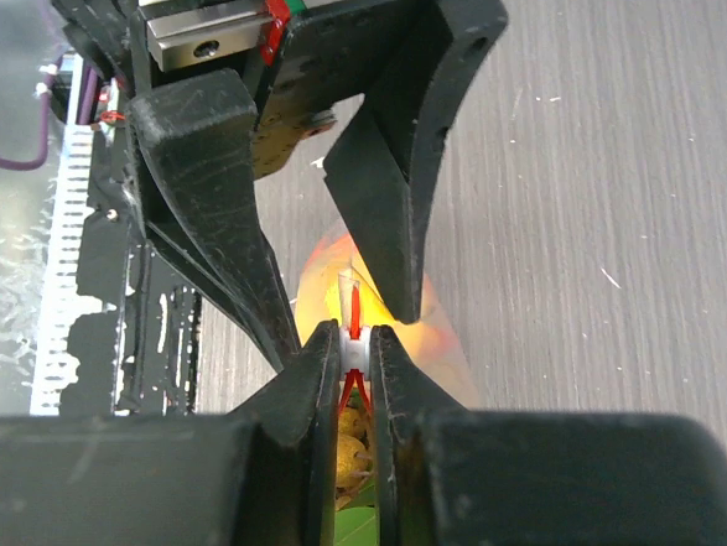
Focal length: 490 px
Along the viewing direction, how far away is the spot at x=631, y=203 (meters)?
0.469 meters
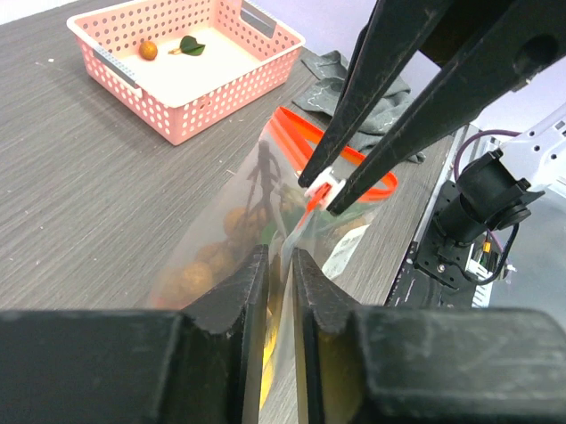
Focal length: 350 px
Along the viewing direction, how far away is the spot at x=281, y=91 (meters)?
0.623 meters
